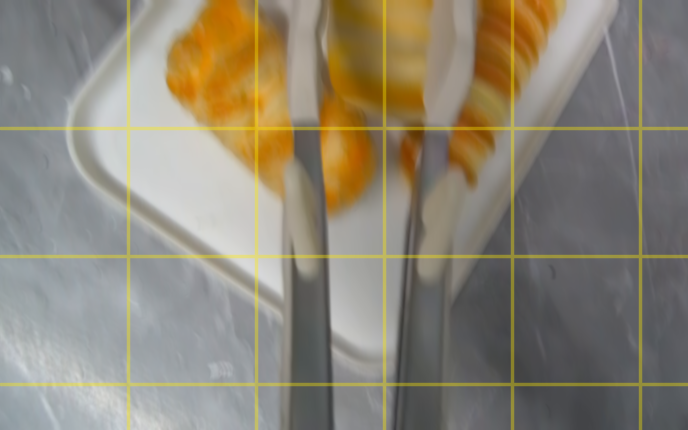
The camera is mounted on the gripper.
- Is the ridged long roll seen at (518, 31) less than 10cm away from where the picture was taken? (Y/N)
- N
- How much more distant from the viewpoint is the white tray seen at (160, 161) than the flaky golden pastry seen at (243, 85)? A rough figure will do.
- My estimate is 3cm.
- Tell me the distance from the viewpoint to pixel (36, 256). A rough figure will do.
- About 23cm.
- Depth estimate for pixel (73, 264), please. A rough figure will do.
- Approximately 23cm.
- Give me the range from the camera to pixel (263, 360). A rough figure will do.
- The depth is 25cm.
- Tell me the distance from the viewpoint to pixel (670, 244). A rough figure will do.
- Looks like 31cm.
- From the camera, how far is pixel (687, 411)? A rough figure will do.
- The camera is 30cm from pixel (687, 411).
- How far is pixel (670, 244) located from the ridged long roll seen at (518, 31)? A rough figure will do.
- 19cm or so.
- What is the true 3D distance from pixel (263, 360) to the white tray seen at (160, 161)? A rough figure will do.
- They're about 12cm apart.
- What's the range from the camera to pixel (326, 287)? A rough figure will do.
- 9cm, roughly.
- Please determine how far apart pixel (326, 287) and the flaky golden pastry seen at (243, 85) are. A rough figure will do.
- ~14cm
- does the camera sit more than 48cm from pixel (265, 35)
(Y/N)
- N
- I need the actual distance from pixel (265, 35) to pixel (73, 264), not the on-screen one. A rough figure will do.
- Roughly 15cm.
